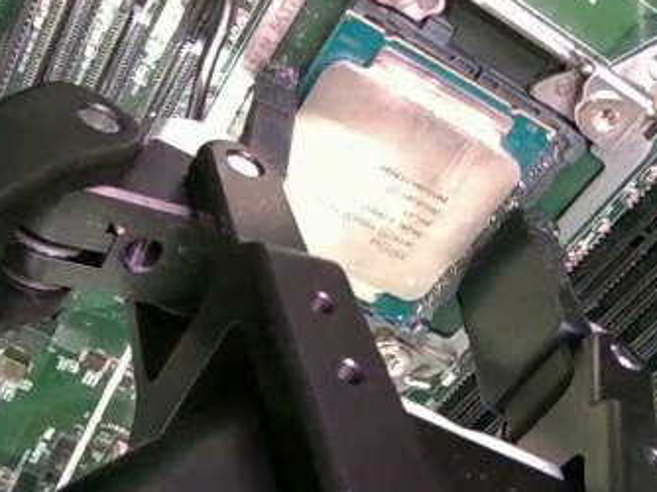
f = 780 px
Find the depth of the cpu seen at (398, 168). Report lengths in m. 0.145
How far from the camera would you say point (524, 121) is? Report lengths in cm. 14.2
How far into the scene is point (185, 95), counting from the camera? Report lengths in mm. 147
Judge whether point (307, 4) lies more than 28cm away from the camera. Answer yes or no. No.
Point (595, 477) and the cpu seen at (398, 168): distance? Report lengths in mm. 71
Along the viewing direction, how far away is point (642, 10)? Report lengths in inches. 5.3
